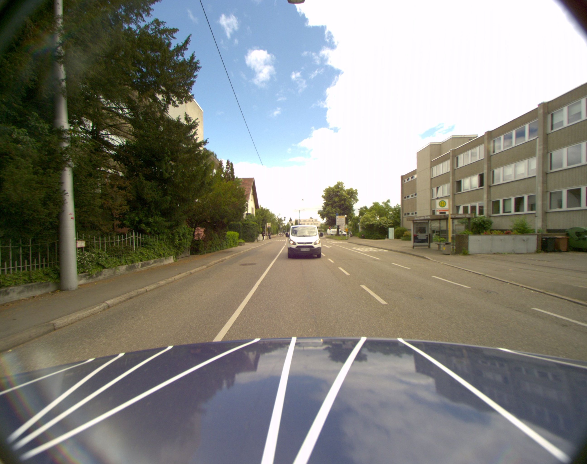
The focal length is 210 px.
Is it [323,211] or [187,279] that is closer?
[187,279]

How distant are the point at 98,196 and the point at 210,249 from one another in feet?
29.0

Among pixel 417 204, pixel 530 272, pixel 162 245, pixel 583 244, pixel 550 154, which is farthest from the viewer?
pixel 417 204

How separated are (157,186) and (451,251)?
1613 centimetres

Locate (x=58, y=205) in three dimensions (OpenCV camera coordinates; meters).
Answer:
(-5.80, -0.71, 5.06)

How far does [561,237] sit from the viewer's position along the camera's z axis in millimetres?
11802

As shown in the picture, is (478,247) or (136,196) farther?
(478,247)

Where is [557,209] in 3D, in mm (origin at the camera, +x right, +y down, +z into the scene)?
(21199, -2004, 16596)

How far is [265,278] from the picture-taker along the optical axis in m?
7.53

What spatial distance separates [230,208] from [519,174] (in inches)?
1167

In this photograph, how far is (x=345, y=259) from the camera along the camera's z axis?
11202 millimetres

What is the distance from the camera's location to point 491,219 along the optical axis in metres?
21.0

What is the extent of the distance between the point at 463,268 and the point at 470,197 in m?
22.4

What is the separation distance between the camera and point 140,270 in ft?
26.6

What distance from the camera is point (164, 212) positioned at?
9.74 meters

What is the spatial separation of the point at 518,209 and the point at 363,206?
26639mm

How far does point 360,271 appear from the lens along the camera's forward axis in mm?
7903

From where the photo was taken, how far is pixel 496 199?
2236 centimetres

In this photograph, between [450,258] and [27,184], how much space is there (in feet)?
49.8

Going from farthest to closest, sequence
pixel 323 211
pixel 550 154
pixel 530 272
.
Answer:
1. pixel 323 211
2. pixel 550 154
3. pixel 530 272

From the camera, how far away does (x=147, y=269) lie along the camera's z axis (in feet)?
27.8

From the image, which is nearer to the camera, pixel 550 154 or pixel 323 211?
pixel 550 154

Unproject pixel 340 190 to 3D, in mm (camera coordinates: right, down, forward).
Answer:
(11695, -11056, 52365)
